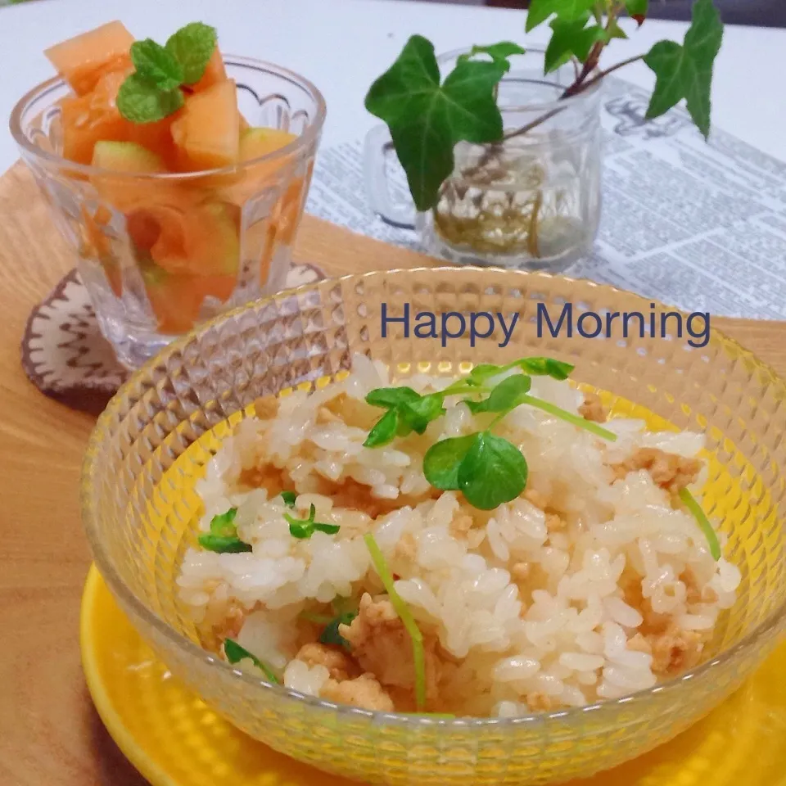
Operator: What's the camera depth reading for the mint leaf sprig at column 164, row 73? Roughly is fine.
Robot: 39 cm
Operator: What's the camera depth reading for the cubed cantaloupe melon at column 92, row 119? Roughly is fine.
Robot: 40 cm
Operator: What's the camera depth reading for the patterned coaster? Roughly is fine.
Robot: 42 cm
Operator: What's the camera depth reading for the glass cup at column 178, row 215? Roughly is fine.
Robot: 40 cm
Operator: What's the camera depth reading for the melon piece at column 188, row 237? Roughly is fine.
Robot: 40 cm
